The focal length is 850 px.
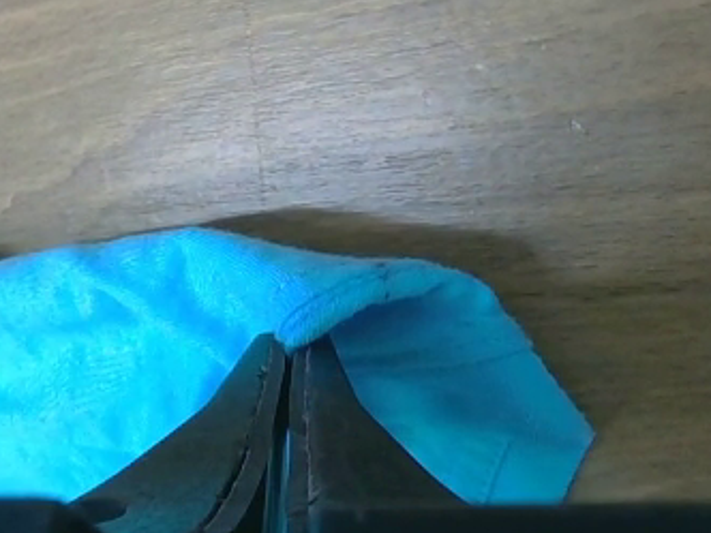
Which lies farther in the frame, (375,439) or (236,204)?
(236,204)

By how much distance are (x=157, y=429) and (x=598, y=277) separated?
0.340ft

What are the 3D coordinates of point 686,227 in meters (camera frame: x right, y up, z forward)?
(0.056, 0.007, 0.144)

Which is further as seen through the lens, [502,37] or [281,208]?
[281,208]

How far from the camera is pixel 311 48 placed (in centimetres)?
16.5

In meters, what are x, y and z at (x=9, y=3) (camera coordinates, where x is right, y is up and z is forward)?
(-0.081, 0.062, 0.194)

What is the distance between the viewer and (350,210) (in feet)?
0.554

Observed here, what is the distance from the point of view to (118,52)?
0.184 meters

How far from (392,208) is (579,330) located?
0.042m

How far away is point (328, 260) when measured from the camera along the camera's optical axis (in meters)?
0.162

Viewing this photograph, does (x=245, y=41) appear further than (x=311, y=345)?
Yes

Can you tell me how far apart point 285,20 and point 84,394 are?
0.329ft

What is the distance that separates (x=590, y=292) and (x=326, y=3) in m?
0.073

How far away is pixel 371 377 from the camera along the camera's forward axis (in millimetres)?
164

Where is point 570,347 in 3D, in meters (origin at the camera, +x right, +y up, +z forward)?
(0.039, -0.015, 0.156)

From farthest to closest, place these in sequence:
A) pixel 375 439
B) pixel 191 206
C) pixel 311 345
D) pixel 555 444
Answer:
1. pixel 191 206
2. pixel 555 444
3. pixel 311 345
4. pixel 375 439

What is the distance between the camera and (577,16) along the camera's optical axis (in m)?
0.144

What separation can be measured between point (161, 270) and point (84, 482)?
6.5 centimetres

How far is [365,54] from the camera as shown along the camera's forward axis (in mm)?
161

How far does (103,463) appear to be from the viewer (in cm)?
20.3

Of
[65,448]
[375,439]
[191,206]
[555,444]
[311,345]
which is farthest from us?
[65,448]

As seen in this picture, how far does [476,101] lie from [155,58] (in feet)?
0.236

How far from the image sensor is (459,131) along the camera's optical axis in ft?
0.514
